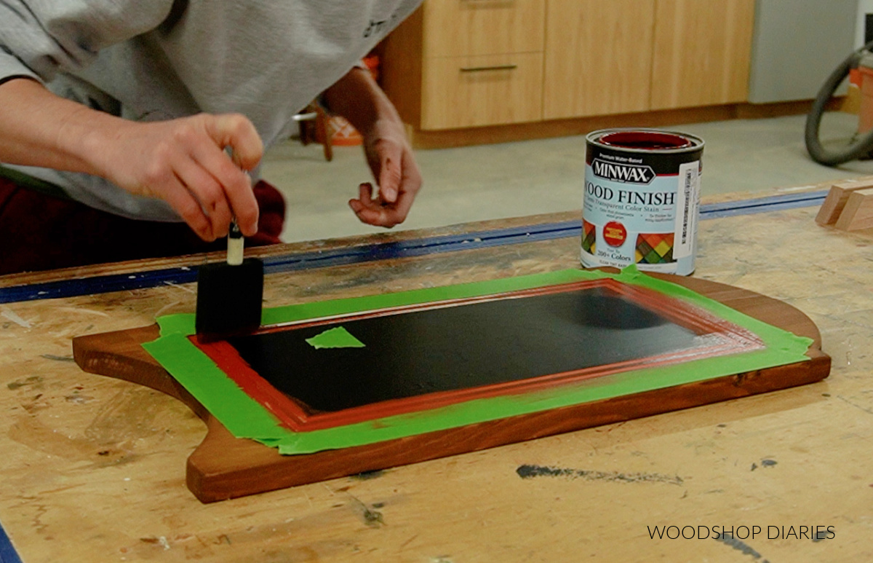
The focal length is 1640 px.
**Question:** Can you tell how far the black painted panel is from the camera?
**Answer:** 1.24 m

**Question:** Can you tell how far the minwax stain can is from the camera?
**Answer:** 1.43 m

**Question:** Can you tell how far the wooden board at pixel (278, 470) is from the camera?
**Answer:** 1.07 m

